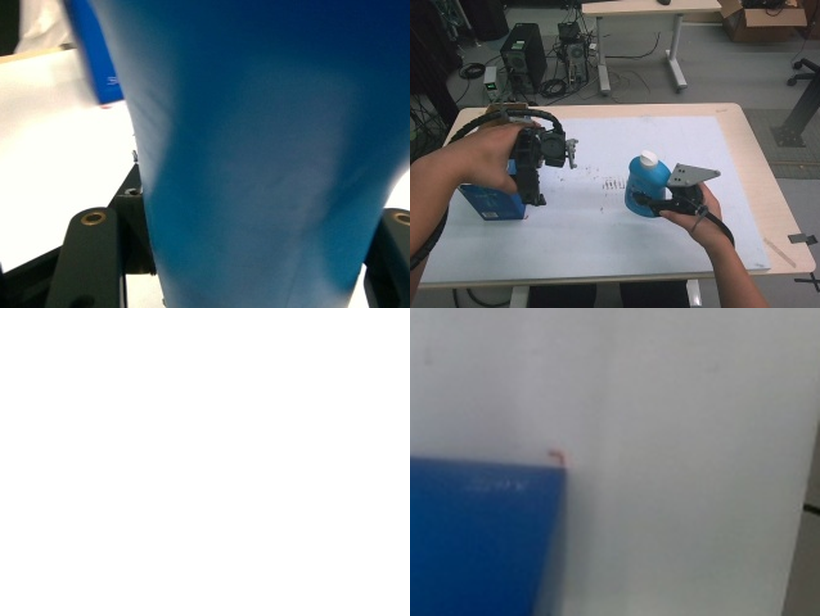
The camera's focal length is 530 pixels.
The depth offset of the surface at (410, 377) relative to the box at (437, 551) is 0.064 meters.
Between the surface at (481, 544) and the surface at (755, 462), the one that comes first in depth is the surface at (481, 544).
The scene depth at the surface at (462, 578) is 0.215 meters.
Going straight from the surface at (481, 544) to the box at (437, 551) covers 0.020 meters.
In this image, the depth of the surface at (687, 433) is roughly 0.307 meters.
